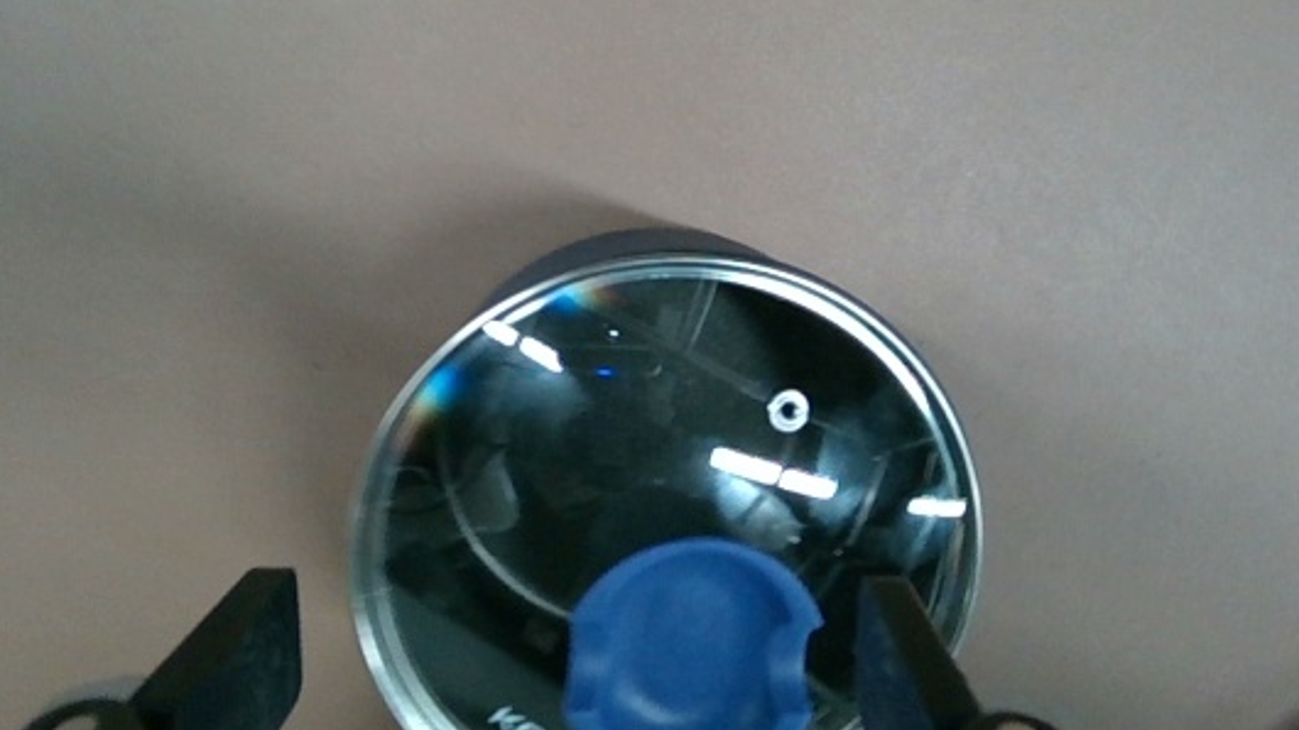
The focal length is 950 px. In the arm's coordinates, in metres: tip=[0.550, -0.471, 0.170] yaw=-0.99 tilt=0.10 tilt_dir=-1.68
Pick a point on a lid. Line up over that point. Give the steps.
Lid: pixel (645, 398)
Going straight down, the gripper lands at: (572, 417)
Error right in the image: about 0.022 m
Error up in the image: about 0.005 m
Image right, in the arm's axes = (cos(yaw), sin(yaw)) = (cos(-0.99), sin(-0.99)) = (0.549, -0.836)
Image up, in the arm's axes = (-sin(yaw), cos(yaw)) = (0.836, 0.549)
Move = error right * image right + error up * image up = 0.022 * (0.549, -0.836) + 0.005 * (0.836, 0.549) = (0.016, -0.016) m
Target = tip + move = (0.550, -0.471) + (0.016, -0.016) = (0.566, -0.487) m
Length of the move = sqrt(0.016^2 + (-0.016)^2) = 0.023 m
Lined up before the move (within 0.02 m)? 0.023 >= 0.02, so no
